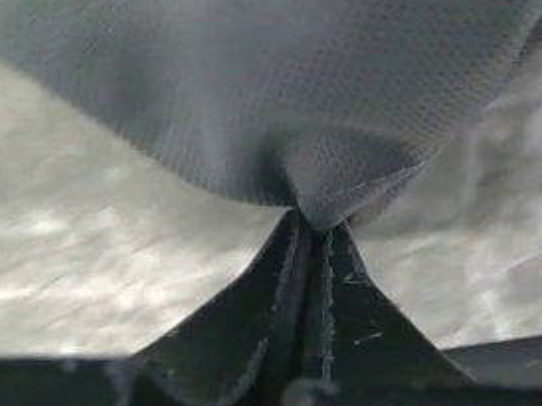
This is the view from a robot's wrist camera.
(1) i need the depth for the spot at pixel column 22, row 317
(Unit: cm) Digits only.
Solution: 16.9
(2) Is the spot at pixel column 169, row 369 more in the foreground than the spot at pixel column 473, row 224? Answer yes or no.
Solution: yes
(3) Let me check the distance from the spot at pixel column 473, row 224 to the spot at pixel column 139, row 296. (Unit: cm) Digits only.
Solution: 7.0
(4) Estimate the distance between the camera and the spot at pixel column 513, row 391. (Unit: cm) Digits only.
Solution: 3.3
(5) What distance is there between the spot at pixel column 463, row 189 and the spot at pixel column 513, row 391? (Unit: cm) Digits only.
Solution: 11.8
